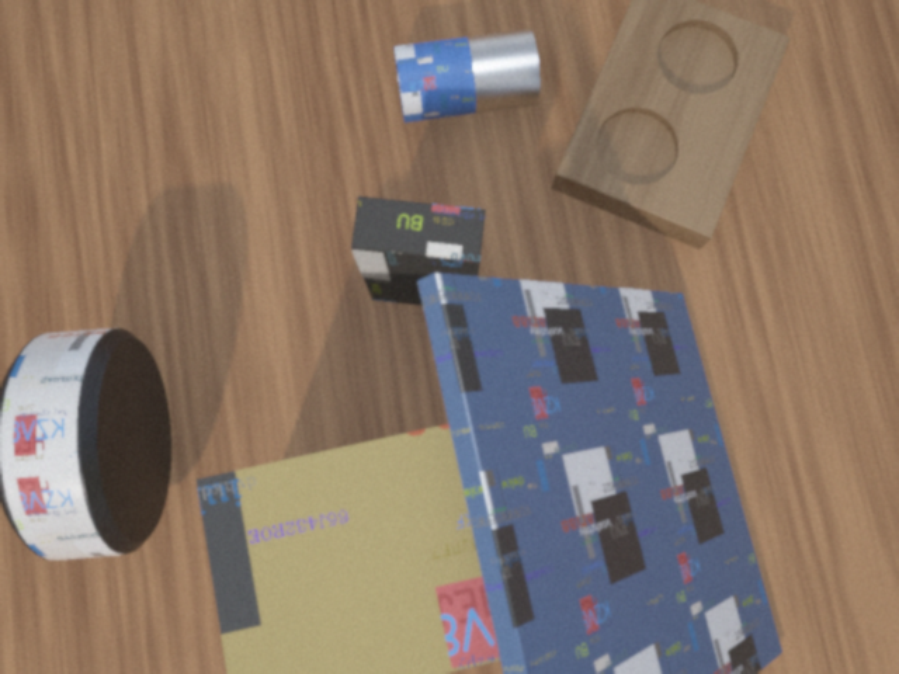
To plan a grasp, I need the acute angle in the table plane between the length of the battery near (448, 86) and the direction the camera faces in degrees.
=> 82°
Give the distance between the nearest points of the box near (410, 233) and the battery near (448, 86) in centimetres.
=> 6 cm
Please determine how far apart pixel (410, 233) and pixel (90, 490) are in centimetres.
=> 14 cm
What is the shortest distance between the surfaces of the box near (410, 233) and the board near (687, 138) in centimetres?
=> 5 cm
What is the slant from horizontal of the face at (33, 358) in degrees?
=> 41°
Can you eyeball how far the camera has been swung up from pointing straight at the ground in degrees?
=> 11°
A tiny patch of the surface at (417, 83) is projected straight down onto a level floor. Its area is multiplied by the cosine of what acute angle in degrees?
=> 29°
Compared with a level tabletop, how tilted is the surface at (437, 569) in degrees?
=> 0°
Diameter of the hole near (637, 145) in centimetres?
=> 4 cm
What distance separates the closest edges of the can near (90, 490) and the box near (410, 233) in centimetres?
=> 9 cm
